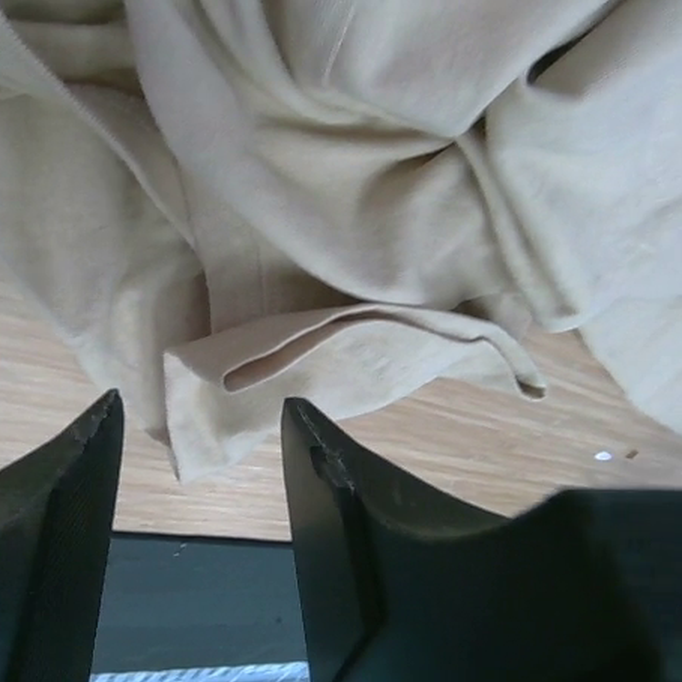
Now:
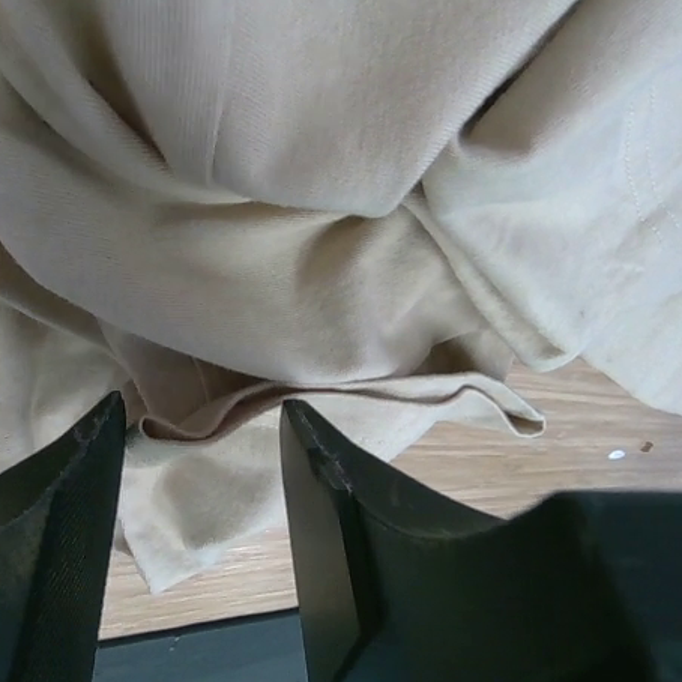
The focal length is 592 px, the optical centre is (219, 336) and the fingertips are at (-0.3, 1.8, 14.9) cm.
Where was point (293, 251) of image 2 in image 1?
[360, 180]
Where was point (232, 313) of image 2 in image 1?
[304, 217]
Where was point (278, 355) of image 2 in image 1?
[333, 262]
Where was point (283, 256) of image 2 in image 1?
[351, 182]
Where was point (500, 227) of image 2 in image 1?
[542, 179]
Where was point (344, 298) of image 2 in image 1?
[397, 225]
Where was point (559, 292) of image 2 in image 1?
[581, 251]
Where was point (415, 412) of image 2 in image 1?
[439, 345]
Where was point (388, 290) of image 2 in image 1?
[433, 230]
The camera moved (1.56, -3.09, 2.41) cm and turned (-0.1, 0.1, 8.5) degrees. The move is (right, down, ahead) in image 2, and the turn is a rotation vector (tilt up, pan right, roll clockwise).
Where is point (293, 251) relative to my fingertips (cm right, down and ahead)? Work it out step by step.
Match in image 1: (360, 180)
Lens distortion: small
Corrected for the turn = (360, 180) rotated by (0.1, -0.1, -8.5) degrees = (334, 160)
Disparity in y = 160 - 251 = -91 px
Pixels from centre = 160 - 336 = -176 px
Depth = (focal length × move down - pixels from centre × move ahead) / disparity = (592 × (-3.09) - (-176) × 2.41) / (-91) = (-1829.28 - (-424.16)) / (-91) = -1405.12 / (-91) = 15.4 cm
Right of the camera = (x - centre x) × depth / focal length = (293 - 219) × 15.4 / 592 = 1.9 cm
Down from the camera = (y - centre y) × depth / focal length = (251 - 336) × 15.4 / 592 = -2.2 cm
Offset = (right, down, depth) - fingertips = (1.9, -2.2, 15.4) - (-0.3, 1.8, 14.9) = (2.2, -4.0, 0.5) cm
If I closed now, would that point be between the fingertips? no
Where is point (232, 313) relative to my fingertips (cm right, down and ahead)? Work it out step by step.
Match in image 1: (304, 217)
Lens distortion: small
Corrected for the turn = (304, 217) rotated by (0.1, -0.1, -8.5) degrees = (284, 205)
Disparity in y = 205 - 313 = -108 px
Pixels from centre = 205 - 336 = -131 px
Depth = (focal length × move down - pixels from centre × move ahead) / disparity = (592 × (-3.09) - (-131) × 2.41) / (-108) = (-1829.28 - (-315.71)) / (-108) = -1513.57 / (-108) = 14.0 cm
Right of the camera = (x - centre x) × depth / focal length = (232 - 219) × 14.0 / 592 = 0.3 cm
Down from the camera = (y - centre y) × depth / focal length = (313 - 336) × 14.0 / 592 = -0.5 cm
Offset = (right, down, depth) - fingertips = (0.3, -0.5, 14.0) - (-0.3, 1.8, 14.9) = (0.6, -2.3, -0.9) cm
If I closed now, would that point be between the fingertips? no
